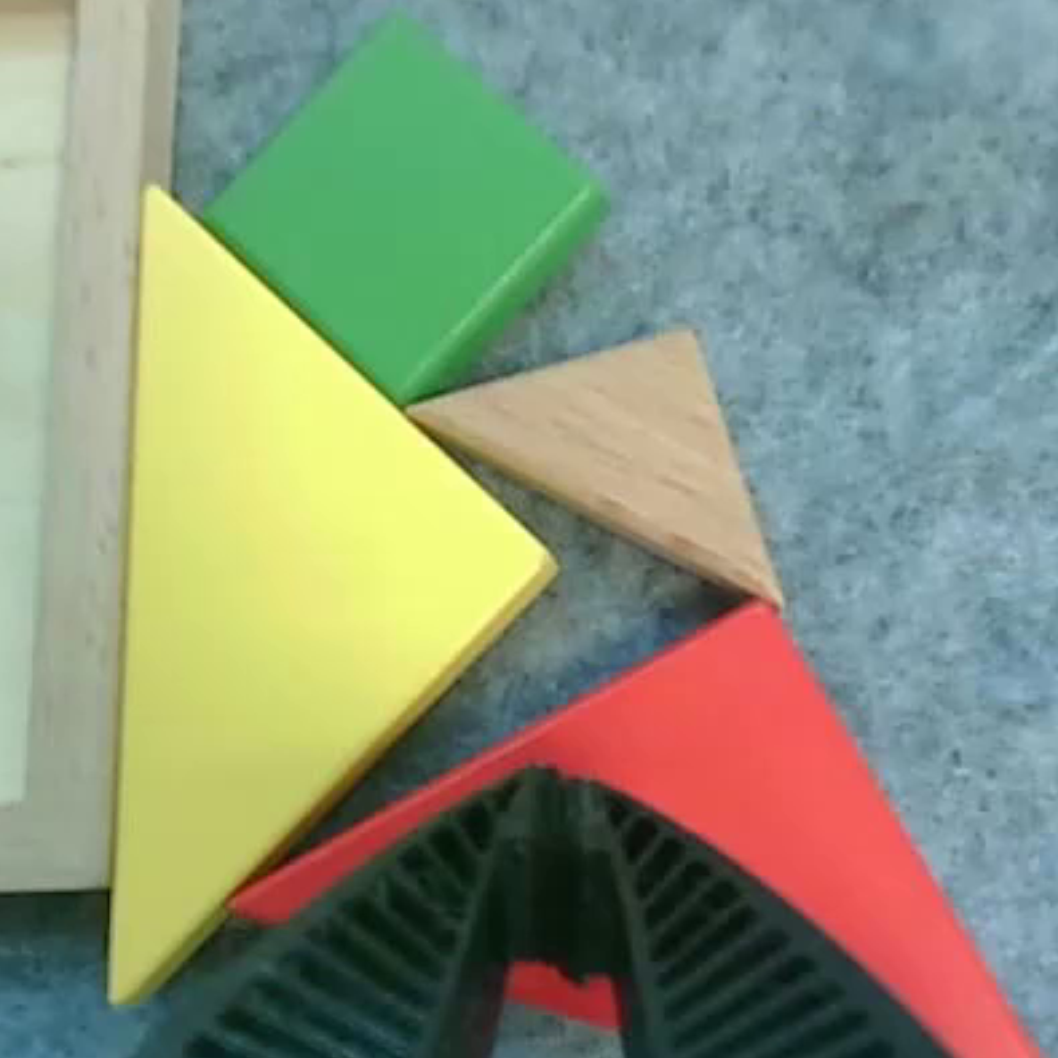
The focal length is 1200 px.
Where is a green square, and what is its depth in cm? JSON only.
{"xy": [405, 212], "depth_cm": 14.2}
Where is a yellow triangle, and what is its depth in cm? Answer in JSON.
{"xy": [322, 569], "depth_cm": 13.5}
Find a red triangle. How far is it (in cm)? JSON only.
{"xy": [721, 735], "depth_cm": 12.9}
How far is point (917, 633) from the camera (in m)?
0.142
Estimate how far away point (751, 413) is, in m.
0.147
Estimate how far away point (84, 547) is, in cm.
13.6
